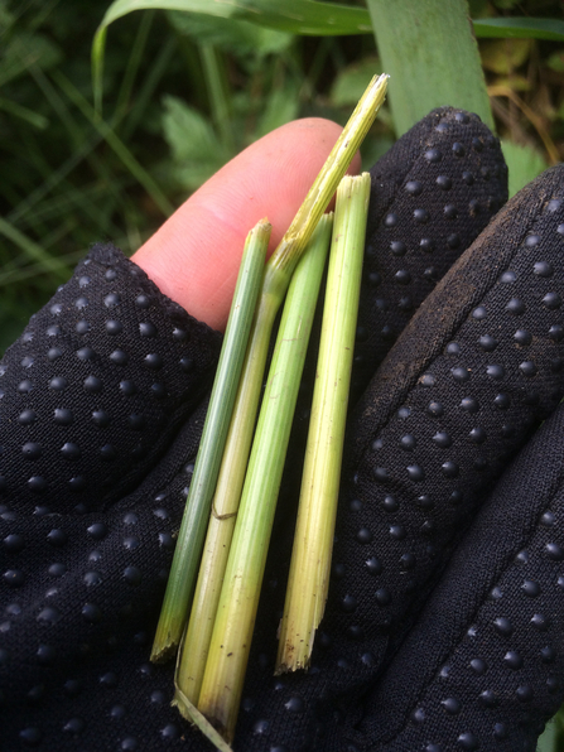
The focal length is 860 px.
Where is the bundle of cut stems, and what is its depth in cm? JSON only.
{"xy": [252, 377], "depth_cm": 14.3}
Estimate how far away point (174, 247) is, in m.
0.16
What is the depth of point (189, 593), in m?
0.14
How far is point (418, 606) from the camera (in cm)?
15.1
